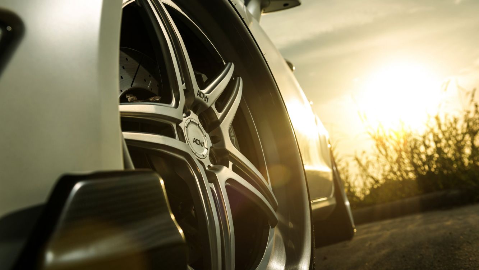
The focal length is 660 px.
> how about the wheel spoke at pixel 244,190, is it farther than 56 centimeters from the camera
yes
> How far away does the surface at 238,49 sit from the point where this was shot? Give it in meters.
1.550 meters.
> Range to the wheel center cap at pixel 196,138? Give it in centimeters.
Looks like 127.0 centimeters.
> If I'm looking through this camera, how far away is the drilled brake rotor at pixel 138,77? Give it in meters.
The depth is 1.284 meters.
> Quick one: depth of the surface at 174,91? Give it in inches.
About 48.6 inches from the camera.
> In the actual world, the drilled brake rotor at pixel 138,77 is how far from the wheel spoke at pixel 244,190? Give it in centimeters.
Estimated: 31.8 centimeters.
